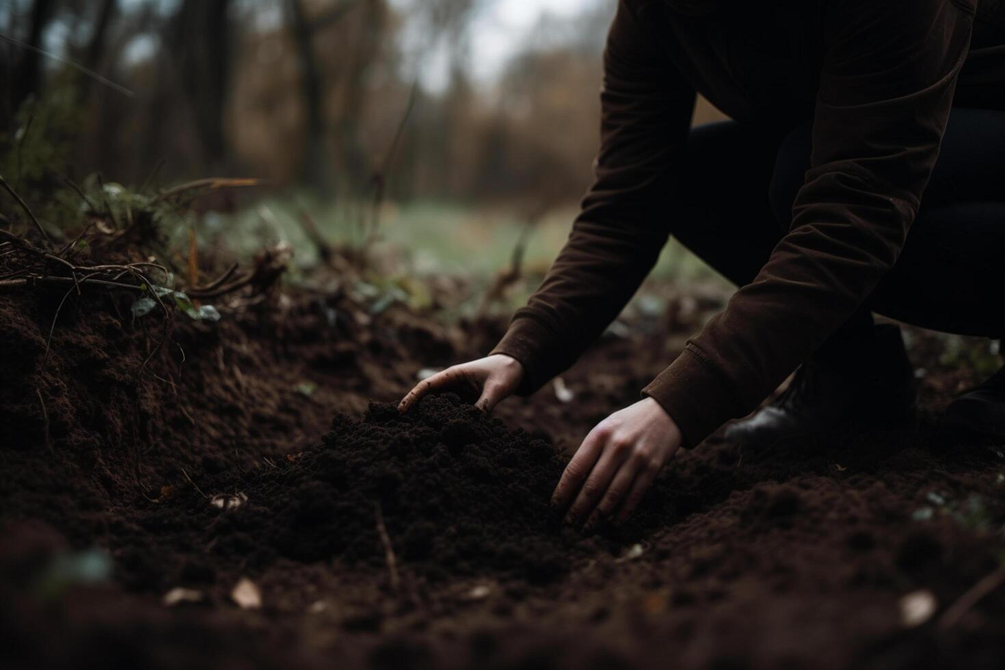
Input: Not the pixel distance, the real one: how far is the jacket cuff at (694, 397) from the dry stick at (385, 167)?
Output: 115 cm.
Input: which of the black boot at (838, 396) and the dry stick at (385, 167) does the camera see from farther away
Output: The dry stick.
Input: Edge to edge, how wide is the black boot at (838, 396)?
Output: 10 cm.
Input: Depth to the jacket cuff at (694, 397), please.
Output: 97 cm.
